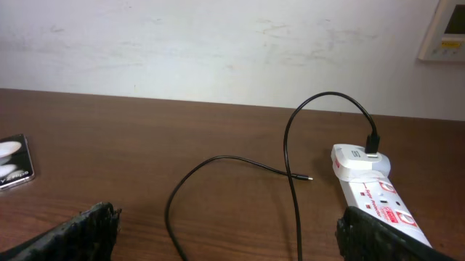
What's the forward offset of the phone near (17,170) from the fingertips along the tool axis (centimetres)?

23.5

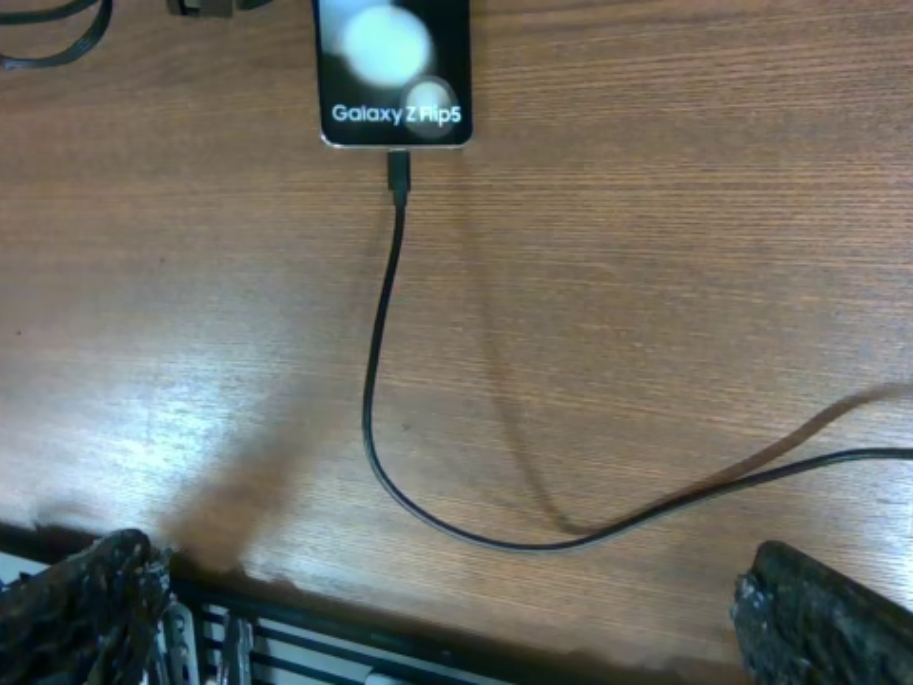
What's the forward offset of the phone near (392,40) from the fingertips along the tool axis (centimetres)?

24.8

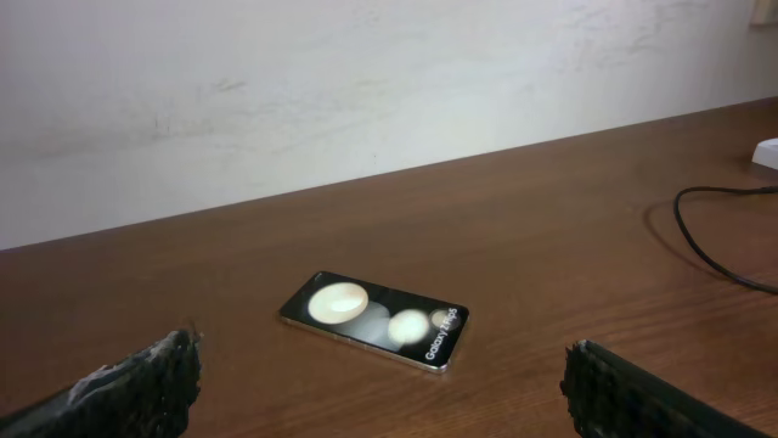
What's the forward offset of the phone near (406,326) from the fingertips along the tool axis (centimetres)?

19.0

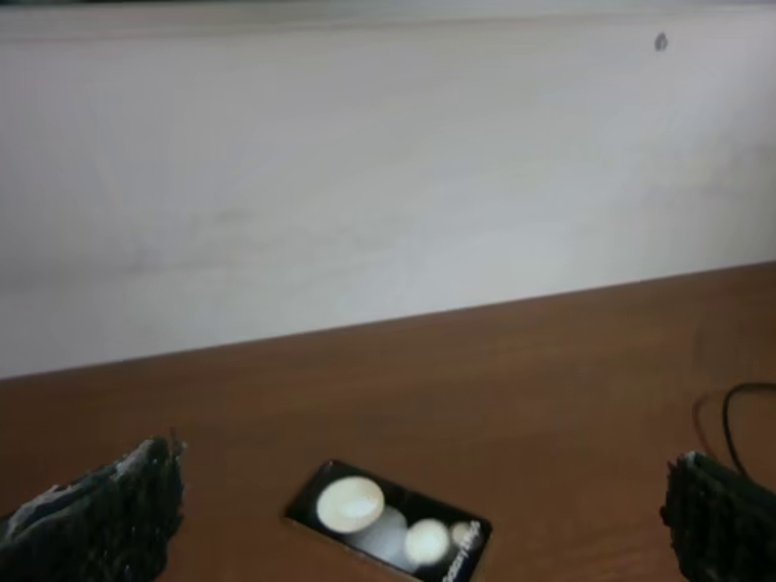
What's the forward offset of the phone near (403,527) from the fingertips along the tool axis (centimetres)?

22.4

